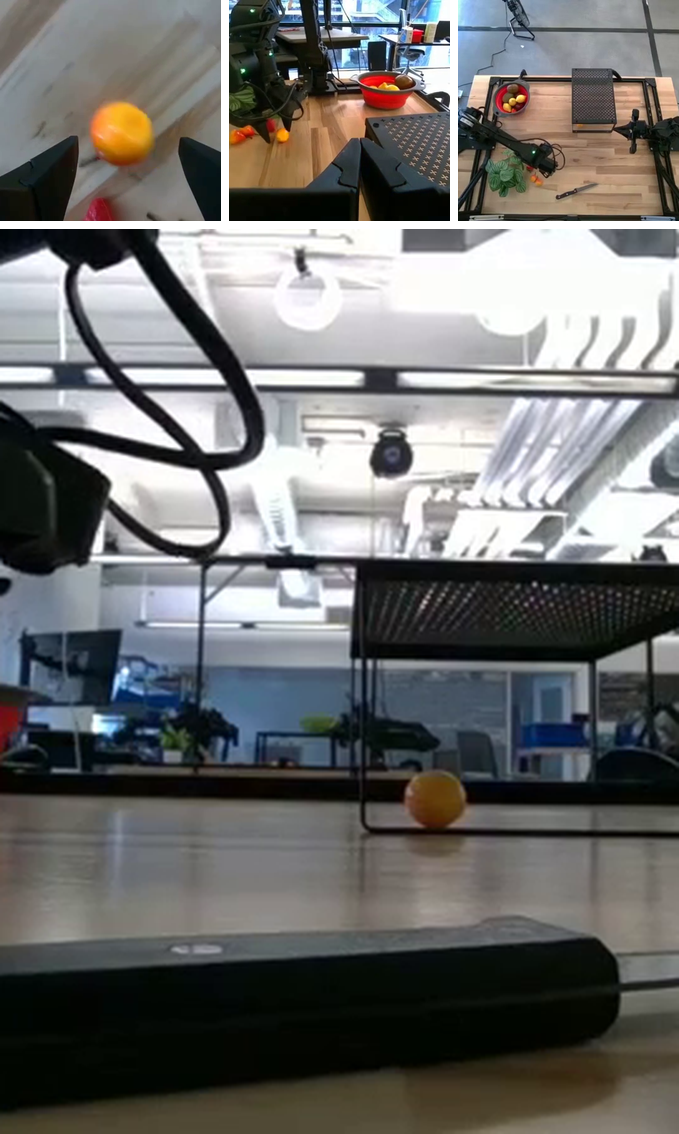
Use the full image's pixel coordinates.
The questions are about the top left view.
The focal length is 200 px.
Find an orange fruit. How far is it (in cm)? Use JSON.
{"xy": [121, 133], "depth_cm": 9.3}
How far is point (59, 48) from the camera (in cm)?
10.9
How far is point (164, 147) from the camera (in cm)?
12.1
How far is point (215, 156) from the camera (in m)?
0.078
